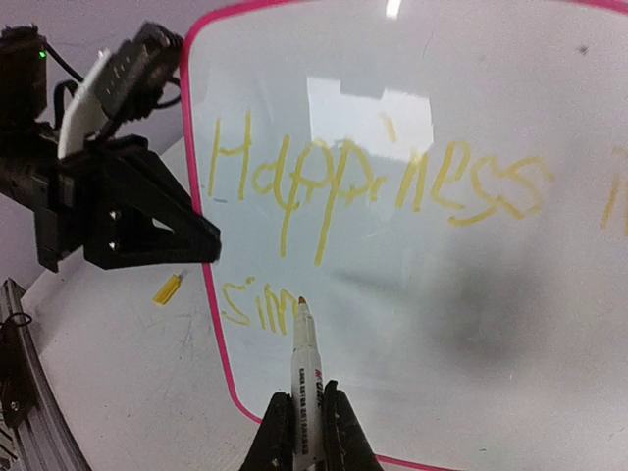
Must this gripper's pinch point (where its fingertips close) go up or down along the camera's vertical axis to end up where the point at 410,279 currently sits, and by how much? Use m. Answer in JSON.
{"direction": "up", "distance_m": 0.031}

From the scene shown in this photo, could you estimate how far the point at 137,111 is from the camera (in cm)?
16.8

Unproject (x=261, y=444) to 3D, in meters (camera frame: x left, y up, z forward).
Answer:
(0.010, -0.047, 0.066)

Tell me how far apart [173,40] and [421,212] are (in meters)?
0.148

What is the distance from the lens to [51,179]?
0.140 metres

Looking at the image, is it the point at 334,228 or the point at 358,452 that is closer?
the point at 358,452

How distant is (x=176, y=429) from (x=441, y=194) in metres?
0.305

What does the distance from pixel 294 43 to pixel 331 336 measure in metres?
0.151

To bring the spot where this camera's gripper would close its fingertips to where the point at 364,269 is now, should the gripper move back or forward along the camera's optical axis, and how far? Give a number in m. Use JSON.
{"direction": "forward", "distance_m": 0.066}

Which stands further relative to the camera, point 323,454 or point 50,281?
point 50,281

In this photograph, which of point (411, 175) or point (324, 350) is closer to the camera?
point (411, 175)

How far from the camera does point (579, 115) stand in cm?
10.1

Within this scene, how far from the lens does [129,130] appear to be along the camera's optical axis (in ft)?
1.832

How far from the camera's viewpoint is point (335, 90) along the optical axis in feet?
0.452

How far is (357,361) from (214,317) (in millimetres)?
98

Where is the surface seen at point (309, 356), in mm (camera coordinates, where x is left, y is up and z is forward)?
(-1, -41, 111)

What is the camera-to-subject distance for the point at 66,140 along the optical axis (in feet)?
0.508

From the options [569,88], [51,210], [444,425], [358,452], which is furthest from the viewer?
[444,425]

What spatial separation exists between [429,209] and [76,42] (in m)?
0.607

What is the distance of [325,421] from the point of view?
7.5cm

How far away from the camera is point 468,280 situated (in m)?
0.140

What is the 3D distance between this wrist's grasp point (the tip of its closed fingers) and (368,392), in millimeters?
105

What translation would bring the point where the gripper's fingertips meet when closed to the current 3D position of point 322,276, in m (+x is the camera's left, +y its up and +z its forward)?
(-0.006, 0.031, 0.077)

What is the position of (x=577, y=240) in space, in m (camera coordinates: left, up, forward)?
(-0.116, -0.002, 0.113)

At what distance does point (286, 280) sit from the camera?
0.181m

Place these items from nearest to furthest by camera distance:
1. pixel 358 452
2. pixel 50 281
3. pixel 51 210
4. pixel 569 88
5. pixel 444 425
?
pixel 358 452 → pixel 569 88 → pixel 51 210 → pixel 444 425 → pixel 50 281

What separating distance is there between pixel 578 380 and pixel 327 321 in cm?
14.6
